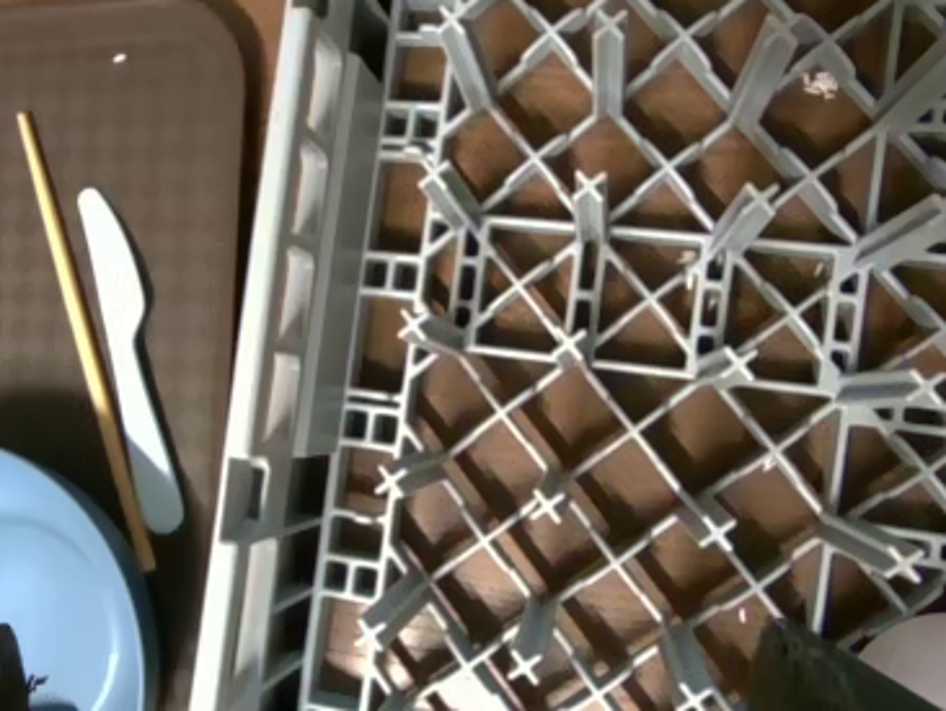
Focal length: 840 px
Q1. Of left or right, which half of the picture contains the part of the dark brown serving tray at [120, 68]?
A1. left

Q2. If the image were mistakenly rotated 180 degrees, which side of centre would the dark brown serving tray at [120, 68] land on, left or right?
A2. right

